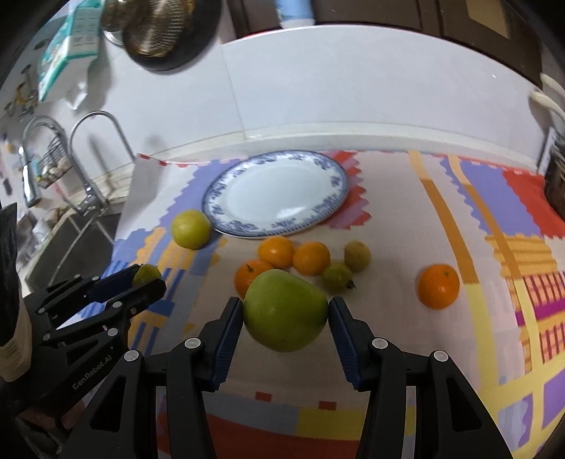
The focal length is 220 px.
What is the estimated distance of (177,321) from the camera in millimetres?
195

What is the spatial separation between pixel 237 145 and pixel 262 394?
0.405 metres

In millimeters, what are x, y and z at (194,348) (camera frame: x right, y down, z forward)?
(-33, 39, 68)

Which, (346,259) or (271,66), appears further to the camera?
(271,66)

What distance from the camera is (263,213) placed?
0.283 m

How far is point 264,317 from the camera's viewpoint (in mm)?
97

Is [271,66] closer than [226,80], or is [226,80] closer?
[271,66]

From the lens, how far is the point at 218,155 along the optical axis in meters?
0.410

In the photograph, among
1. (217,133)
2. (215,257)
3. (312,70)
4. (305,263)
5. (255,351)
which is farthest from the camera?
(217,133)

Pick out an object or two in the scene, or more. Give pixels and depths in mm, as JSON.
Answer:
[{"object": "green apple", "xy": [284, 314], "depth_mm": 96}, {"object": "plate", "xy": [226, 191], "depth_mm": 331}]

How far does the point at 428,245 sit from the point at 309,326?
0.187 meters

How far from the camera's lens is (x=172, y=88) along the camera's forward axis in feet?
1.013

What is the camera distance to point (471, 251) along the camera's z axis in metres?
0.186

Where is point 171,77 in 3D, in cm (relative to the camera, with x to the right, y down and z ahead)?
(-22.5, -32.5, 29.0)

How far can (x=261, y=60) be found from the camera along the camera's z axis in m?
0.266

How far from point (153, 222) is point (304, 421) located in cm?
36.4

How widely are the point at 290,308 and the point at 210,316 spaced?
0.428 feet

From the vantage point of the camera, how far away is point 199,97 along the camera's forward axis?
0.327 metres
